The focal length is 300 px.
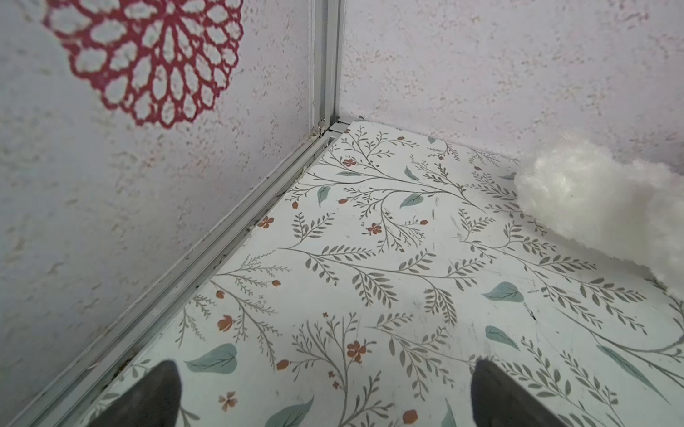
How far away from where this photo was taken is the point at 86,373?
20.4cm

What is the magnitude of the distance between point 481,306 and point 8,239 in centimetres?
32.7

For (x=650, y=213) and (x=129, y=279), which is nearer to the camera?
(x=650, y=213)

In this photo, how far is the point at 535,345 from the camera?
22.1 cm

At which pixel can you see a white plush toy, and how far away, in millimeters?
(669, 225), 170 millimeters

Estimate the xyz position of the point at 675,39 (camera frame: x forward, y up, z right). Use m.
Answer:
(0.311, 0.163, 0.331)

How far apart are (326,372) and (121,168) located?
21.4 centimetres

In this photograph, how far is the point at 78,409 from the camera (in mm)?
186

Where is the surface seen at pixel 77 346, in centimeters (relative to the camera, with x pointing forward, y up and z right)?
(22.7, -9.5, -20.2)

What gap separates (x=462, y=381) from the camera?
0.202m

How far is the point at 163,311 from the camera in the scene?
0.231m

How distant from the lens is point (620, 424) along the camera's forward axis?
19.0 centimetres

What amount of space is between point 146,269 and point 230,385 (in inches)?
5.62

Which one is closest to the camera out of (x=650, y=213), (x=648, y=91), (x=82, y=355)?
(x=650, y=213)

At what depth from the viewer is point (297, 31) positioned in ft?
1.239

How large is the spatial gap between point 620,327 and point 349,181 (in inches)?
9.98

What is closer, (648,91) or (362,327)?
(362,327)

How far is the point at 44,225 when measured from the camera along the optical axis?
0.200 metres
